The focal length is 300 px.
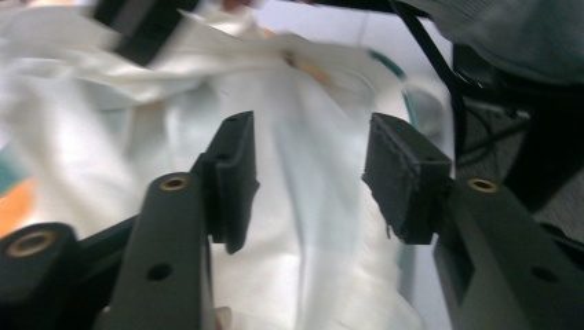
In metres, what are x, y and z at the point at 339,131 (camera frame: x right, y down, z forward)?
(0.042, -0.028, 0.256)

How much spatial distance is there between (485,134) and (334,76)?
104.4 centimetres

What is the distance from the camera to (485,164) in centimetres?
102.2

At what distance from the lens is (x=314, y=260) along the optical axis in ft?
0.685

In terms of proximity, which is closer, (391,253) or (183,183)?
(183,183)

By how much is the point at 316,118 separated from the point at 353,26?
184 millimetres

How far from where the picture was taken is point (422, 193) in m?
0.080

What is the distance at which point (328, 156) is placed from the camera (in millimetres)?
247

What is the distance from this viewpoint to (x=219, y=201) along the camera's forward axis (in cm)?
8.1

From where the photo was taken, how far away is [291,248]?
0.210 m

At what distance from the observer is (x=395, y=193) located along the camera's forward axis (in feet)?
0.298

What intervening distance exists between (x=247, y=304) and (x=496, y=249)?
0.170 meters

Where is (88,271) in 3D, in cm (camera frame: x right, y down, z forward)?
(-4.2, 2.2, 6.2)

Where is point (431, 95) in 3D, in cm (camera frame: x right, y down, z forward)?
(13.9, -6.8, 29.1)

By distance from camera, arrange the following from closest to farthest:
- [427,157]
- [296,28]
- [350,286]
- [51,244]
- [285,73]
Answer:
[51,244]
[427,157]
[350,286]
[285,73]
[296,28]

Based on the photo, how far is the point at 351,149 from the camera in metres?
0.249

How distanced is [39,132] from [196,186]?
8.31 inches

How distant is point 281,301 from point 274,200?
71mm

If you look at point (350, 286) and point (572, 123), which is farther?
point (572, 123)

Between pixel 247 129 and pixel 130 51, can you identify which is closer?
pixel 247 129

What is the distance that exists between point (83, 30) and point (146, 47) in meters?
0.121

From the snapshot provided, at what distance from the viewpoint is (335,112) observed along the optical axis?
0.264m

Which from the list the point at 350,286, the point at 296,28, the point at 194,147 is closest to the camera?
the point at 350,286
